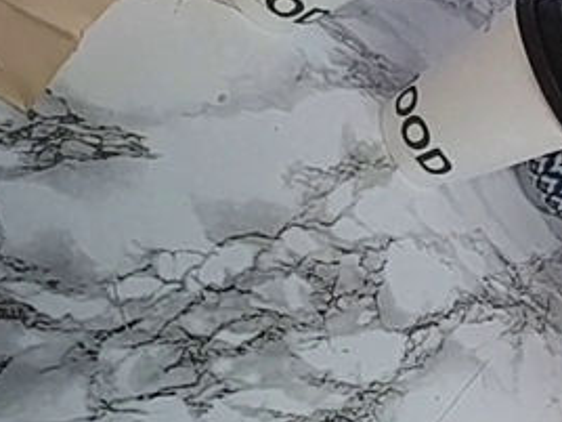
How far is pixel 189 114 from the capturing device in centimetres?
32.0

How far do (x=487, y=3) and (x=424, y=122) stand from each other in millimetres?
289

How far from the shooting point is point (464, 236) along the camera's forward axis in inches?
17.30

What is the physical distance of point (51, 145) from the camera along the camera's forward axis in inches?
10.46

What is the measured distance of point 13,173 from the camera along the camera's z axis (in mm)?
250

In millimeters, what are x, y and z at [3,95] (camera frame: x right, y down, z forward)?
(-105, -47, 255)

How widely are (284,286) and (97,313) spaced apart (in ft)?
0.316

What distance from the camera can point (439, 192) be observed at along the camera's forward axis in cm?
43.7

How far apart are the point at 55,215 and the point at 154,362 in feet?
0.220

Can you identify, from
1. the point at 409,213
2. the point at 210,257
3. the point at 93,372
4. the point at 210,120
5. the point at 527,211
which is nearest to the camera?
the point at 93,372

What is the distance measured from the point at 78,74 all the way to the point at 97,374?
4.96 inches

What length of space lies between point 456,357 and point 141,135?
0.708 feet

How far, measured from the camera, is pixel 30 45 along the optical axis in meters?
0.229

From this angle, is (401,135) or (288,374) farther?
(401,135)

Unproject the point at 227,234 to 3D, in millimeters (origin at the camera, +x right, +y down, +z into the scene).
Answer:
(-23, 10, 308)

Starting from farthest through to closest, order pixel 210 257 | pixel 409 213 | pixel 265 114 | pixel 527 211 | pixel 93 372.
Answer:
pixel 527 211 > pixel 409 213 > pixel 265 114 > pixel 210 257 > pixel 93 372

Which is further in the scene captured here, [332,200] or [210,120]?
[332,200]

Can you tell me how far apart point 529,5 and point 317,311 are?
0.191 m

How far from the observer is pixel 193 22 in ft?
1.133

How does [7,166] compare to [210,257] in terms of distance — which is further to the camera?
[210,257]

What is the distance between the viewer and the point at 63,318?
0.243m

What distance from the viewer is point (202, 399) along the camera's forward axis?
0.268 metres

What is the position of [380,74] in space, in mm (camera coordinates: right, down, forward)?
(63, -86, 440)
